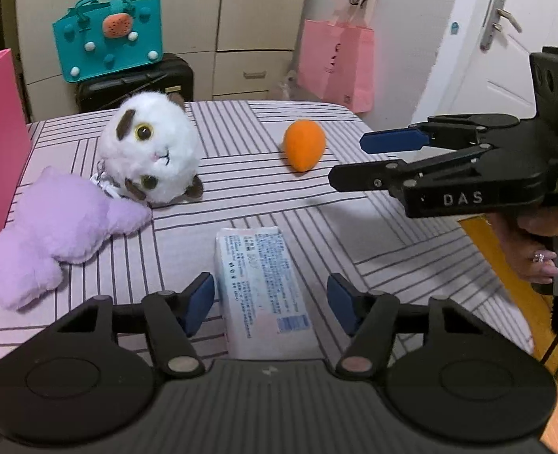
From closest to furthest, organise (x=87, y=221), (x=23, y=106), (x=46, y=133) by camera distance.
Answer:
(x=87, y=221)
(x=46, y=133)
(x=23, y=106)

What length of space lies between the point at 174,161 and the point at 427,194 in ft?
0.474

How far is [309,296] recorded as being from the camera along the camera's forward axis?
0.585 ft

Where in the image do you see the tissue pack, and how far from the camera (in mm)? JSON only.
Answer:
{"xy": [262, 288], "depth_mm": 151}

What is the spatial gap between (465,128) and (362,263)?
0.125 m

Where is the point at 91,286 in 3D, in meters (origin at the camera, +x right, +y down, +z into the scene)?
(-0.111, 0.037, 0.149)

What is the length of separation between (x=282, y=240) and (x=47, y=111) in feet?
3.367

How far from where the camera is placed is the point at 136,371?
0.171 feet

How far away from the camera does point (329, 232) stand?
0.218 meters

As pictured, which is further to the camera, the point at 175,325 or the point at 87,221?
the point at 87,221

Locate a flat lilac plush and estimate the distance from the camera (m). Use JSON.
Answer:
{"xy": [53, 235], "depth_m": 0.132}

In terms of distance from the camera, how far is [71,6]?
0.517 m

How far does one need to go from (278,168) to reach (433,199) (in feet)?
0.502

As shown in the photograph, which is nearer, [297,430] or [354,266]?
[297,430]

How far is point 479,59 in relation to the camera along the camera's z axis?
587 mm

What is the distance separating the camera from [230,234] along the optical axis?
171mm

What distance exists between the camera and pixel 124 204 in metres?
0.167

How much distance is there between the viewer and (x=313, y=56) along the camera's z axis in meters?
0.850

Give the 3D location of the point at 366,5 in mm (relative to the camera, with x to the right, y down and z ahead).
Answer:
(263, -634, 653)

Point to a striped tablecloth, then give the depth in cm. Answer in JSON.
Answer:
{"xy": [343, 242], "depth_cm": 21.3}
